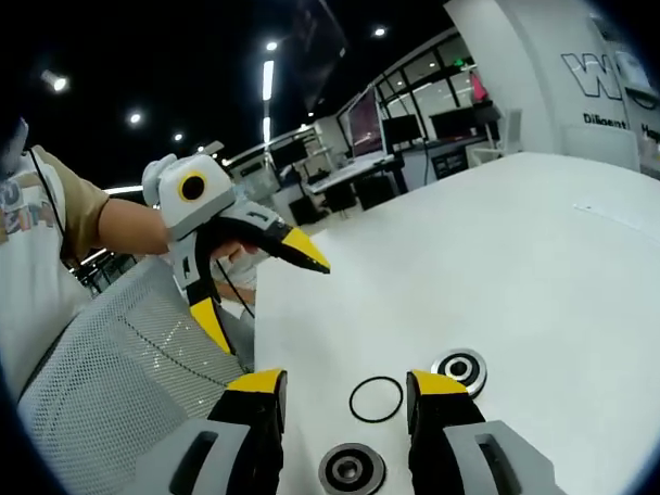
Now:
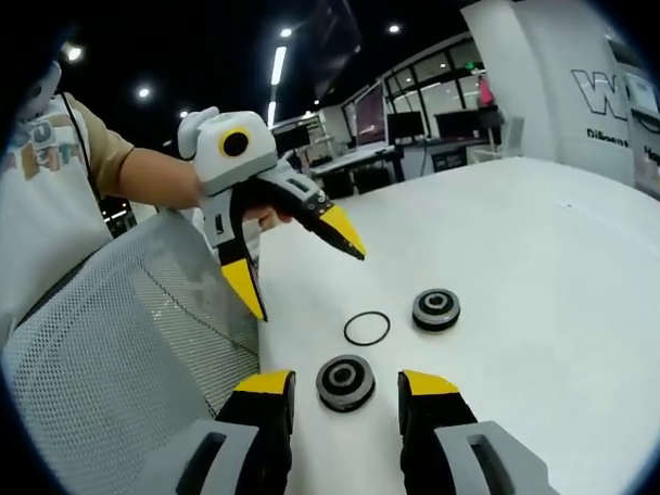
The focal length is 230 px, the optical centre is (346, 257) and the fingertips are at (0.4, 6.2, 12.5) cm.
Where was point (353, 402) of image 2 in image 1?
out of view
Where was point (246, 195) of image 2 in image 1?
[212, 235]
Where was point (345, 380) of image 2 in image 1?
[351, 476]
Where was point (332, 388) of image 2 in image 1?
[337, 483]
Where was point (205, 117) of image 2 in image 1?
[165, 165]
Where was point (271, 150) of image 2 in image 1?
[228, 187]
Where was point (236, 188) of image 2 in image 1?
[200, 229]
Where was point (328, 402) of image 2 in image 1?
[334, 494]
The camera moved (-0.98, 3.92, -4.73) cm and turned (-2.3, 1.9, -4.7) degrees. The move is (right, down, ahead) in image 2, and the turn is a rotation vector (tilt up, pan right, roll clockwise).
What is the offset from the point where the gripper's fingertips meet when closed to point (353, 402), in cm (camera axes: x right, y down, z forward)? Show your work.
In image 1: out of view, so can't triangulate
Depth by eye ≈ 13.0 cm
Right of the camera ≈ 0.4 cm
Down from the camera ≈ 9.5 cm
From the fingertips = (right, down, depth) - fingertips = (0.4, 9.5, 13.0) - (0.4, 6.2, 12.5) = (0.0, 3.3, 0.5) cm
Between the fingers? no
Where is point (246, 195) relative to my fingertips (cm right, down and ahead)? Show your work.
In image 1: (212, 235)
Lens distortion: too large to triangulate
Depth by eye ≈ 20.7 cm
Right of the camera ≈ -9.9 cm
Down from the camera ≈ -6.2 cm
From the fingertips = (right, down, depth) - fingertips = (-9.9, -6.2, 20.7) - (0.4, 6.2, 12.5) = (-10.3, -12.4, 8.2) cm
Between the fingers? no
